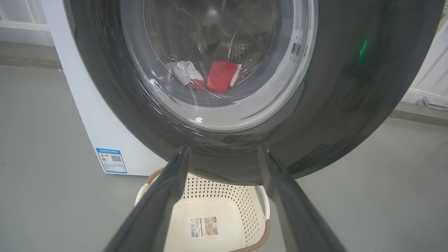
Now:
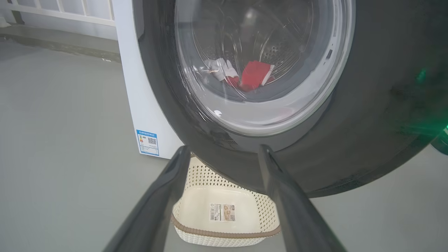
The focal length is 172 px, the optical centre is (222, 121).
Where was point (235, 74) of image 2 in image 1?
[200, 77]
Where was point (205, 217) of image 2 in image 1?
[185, 235]
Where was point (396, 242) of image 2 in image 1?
[380, 228]
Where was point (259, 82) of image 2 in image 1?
[227, 83]
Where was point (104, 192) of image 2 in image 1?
[65, 224]
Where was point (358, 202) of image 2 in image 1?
[340, 192]
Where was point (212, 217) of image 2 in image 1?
[193, 234]
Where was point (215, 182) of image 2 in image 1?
[193, 195]
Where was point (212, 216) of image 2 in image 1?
[193, 233]
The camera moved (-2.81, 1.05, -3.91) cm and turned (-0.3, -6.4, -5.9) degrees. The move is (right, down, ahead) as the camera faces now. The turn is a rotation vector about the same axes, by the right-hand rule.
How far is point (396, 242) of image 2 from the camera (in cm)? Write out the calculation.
In image 1: (380, 228)
Lens distortion: too large to triangulate
Depth ≈ 51.5 cm
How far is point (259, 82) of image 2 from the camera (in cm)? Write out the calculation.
In image 1: (227, 83)
Lens distortion: small
Corrected for the turn = (227, 83) rotated by (0.3, 6.4, 5.9) degrees = (250, 83)
Disparity in x = 250 − 259 = -9 px, too small to triangulate
Depth ≈ 47.6 cm
